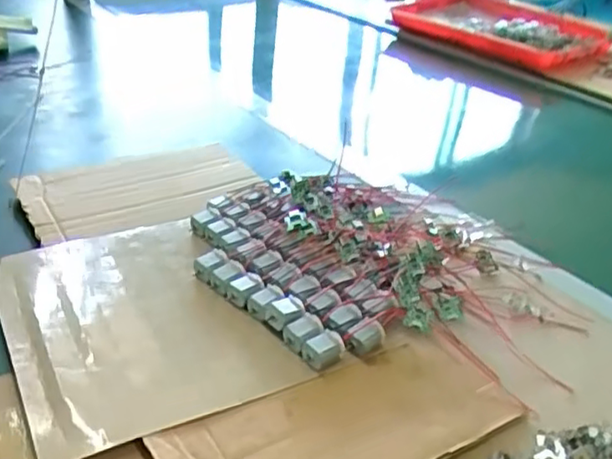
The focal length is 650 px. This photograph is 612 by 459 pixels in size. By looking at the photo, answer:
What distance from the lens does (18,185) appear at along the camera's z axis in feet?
1.86

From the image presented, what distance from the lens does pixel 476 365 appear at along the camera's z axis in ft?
1.46

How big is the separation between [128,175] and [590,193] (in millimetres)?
705

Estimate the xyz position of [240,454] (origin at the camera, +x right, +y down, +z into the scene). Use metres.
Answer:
(-0.037, 0.125, 0.363)

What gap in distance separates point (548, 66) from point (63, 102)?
0.69 metres

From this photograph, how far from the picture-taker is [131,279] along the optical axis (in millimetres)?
490

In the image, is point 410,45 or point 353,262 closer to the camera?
point 353,262

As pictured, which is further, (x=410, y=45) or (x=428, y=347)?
(x=410, y=45)

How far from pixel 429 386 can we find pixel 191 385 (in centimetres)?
14.9

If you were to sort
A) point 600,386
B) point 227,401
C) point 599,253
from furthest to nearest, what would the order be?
point 599,253
point 600,386
point 227,401

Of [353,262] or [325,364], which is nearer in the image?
[325,364]

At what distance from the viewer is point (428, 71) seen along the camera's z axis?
1361 mm

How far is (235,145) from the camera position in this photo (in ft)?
2.28

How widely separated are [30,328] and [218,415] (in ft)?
0.49

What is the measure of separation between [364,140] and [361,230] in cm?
113.3

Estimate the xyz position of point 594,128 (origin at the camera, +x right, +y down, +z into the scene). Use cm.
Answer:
(41.1, -14.6, 96.8)

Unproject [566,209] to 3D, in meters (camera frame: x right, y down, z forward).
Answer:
(0.392, -0.031, 1.019)

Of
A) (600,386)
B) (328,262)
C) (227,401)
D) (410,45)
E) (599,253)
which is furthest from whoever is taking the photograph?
(410,45)

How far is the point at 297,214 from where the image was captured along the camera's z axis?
52.6 cm

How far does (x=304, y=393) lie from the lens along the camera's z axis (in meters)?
0.41

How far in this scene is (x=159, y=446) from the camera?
0.35 meters

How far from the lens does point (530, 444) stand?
1.295 ft

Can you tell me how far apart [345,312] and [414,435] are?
0.09m
